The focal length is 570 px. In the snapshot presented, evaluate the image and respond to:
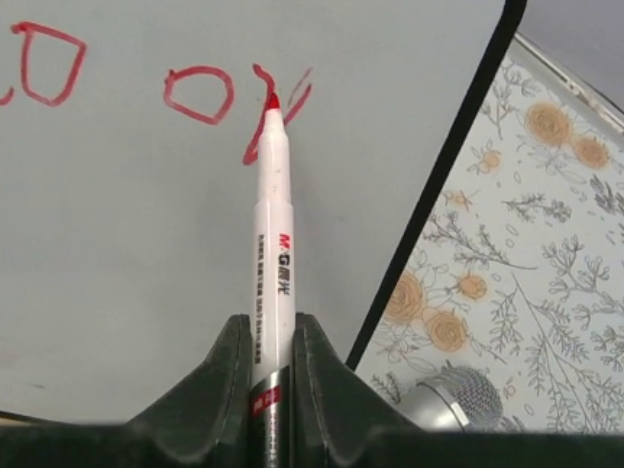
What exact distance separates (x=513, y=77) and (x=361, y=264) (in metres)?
0.325

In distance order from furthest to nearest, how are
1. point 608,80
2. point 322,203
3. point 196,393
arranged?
point 608,80 → point 322,203 → point 196,393

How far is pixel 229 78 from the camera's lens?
0.605 ft

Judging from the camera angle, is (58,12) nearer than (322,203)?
Yes

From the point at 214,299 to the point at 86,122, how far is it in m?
0.093

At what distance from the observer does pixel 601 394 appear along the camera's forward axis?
392 mm

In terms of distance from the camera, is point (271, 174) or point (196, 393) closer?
point (196, 393)

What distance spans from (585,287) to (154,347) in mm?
313

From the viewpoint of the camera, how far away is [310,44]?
0.176 metres

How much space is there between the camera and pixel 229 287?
24.4 cm

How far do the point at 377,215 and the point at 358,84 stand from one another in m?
0.053

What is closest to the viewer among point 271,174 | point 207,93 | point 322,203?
point 271,174

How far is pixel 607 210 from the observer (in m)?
0.451

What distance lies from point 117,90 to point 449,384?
0.245m

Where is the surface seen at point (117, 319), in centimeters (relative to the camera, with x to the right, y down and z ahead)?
(-9.1, 4.0, 26.1)

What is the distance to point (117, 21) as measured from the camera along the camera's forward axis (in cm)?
17.4

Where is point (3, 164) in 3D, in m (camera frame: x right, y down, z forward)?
(-0.117, -0.026, 0.209)

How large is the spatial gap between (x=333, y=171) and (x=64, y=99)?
0.316 feet

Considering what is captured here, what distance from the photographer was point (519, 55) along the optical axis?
503mm

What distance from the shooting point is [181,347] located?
272 millimetres

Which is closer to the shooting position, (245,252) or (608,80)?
(245,252)

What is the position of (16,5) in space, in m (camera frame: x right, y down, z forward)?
(-0.091, -0.071, 0.172)

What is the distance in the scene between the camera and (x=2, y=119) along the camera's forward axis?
0.197 metres
